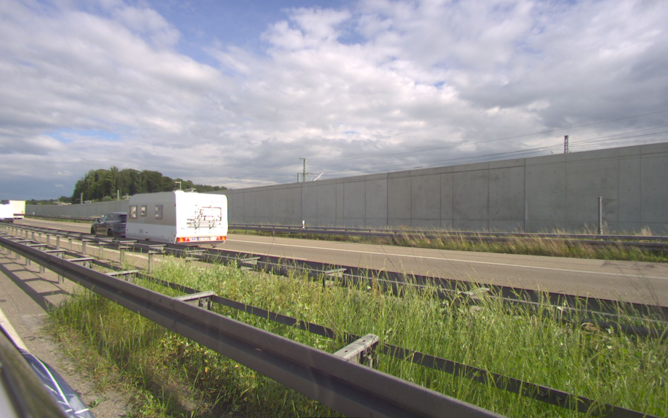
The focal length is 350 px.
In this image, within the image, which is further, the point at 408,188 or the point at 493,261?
the point at 408,188

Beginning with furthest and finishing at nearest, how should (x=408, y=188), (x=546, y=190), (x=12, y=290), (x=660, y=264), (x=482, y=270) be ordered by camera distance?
(x=408, y=188) > (x=546, y=190) > (x=660, y=264) > (x=482, y=270) > (x=12, y=290)

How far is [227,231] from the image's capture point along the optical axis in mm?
11188

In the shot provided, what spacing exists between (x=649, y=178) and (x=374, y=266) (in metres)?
17.0

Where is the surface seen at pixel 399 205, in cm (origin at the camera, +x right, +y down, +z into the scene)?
(560, -16, 2747)

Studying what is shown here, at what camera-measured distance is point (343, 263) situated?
11.4 meters

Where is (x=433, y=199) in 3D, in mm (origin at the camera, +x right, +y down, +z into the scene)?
(7711, -573, 25608)

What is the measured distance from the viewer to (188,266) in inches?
408

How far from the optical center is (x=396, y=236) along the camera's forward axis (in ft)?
69.0

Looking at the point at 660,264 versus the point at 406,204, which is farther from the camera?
the point at 406,204

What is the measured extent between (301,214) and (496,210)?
60.0 ft

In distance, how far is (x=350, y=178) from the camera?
30779 mm

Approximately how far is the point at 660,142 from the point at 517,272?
14.8 meters

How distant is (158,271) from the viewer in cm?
927

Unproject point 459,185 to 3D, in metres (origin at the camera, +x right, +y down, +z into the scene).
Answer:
(9.15, -1.52, 24.40)

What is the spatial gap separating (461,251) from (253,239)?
1101 centimetres

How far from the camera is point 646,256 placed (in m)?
13.3

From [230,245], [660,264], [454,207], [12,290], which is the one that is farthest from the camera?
[454,207]

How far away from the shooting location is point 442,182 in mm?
25204

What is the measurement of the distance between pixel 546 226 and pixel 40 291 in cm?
2338

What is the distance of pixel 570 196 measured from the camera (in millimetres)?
20071

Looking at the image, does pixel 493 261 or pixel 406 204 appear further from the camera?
pixel 406 204

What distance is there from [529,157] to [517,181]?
1.51m
